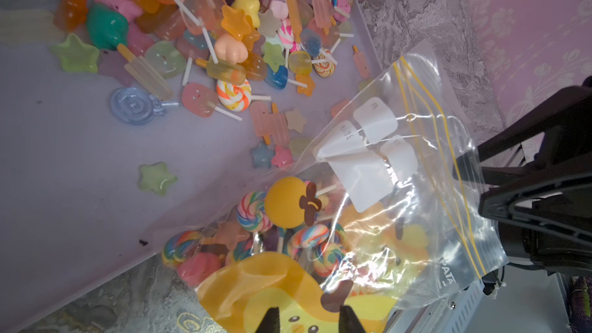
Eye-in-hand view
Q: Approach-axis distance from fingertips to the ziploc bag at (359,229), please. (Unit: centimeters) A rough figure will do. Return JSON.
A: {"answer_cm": 5}
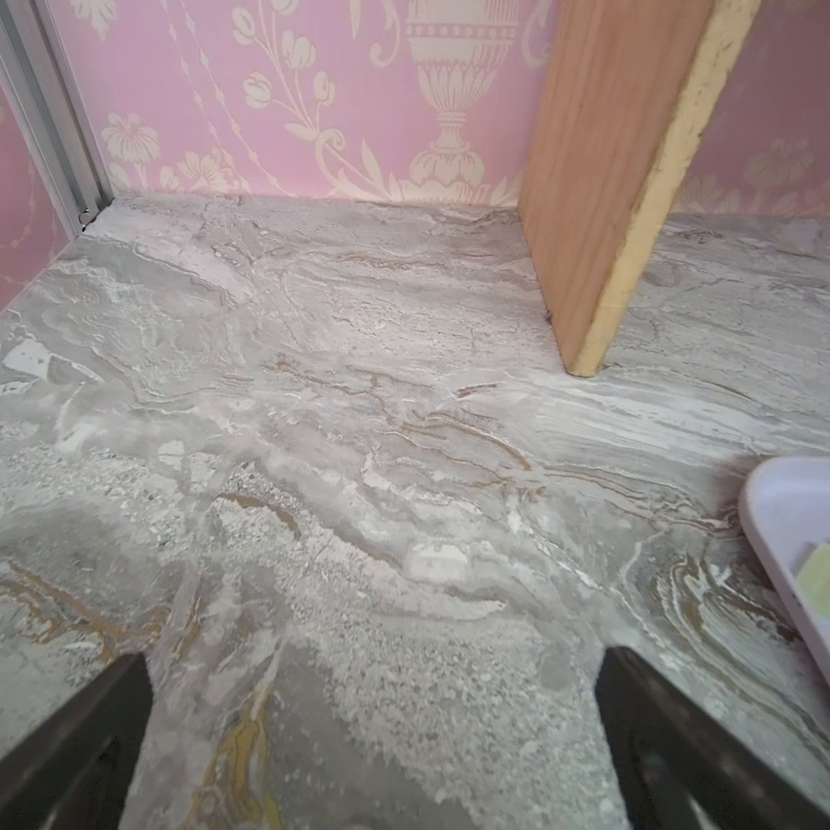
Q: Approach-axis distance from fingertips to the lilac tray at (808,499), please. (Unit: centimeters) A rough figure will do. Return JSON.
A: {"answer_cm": 9}
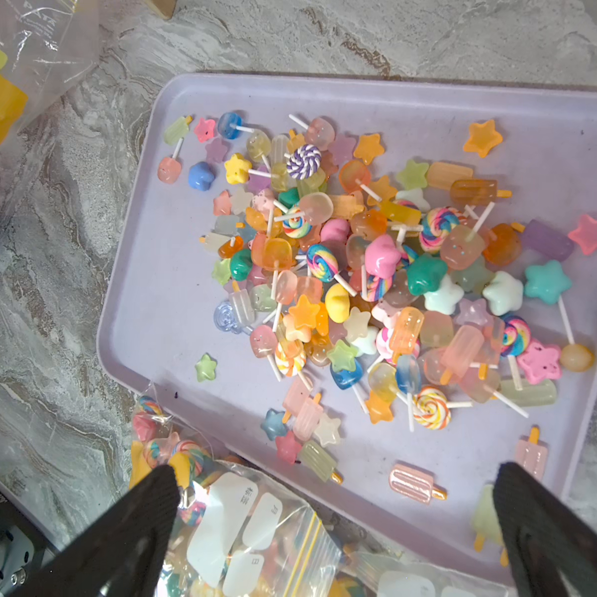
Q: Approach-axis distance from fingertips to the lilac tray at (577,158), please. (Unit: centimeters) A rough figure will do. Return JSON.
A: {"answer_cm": 15}
